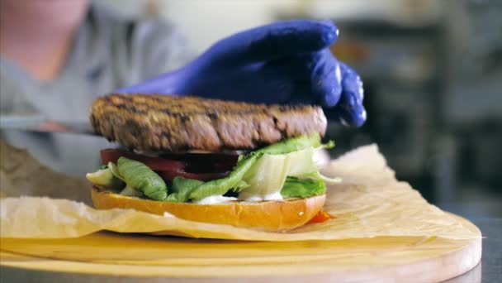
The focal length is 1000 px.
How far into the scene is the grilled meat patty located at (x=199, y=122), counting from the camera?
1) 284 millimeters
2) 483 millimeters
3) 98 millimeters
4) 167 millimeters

2

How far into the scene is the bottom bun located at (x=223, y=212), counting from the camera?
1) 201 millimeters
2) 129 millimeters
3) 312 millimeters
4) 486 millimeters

4

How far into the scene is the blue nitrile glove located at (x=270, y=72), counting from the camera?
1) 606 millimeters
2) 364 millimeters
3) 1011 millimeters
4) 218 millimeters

1

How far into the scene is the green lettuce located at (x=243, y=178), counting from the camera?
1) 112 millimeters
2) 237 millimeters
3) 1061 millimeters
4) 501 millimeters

4

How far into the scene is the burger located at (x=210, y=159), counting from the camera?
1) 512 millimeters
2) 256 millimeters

1

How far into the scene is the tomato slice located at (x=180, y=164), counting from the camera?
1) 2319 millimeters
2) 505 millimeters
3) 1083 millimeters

2

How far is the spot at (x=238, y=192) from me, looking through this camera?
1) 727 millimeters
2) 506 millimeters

2

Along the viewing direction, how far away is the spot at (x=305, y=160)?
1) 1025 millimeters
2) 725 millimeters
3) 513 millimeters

3

